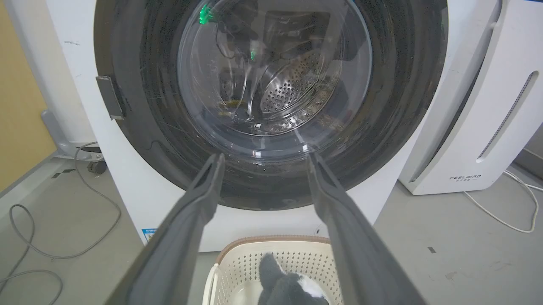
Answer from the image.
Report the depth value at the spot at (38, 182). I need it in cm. About 78.6 centimeters
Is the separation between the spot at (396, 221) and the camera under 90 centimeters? Yes
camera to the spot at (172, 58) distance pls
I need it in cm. About 30.6 centimeters
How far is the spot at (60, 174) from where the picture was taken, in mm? About 852 millimeters
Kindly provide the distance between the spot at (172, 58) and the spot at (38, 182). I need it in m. About 0.961 meters
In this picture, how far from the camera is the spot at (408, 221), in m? About 0.720 meters
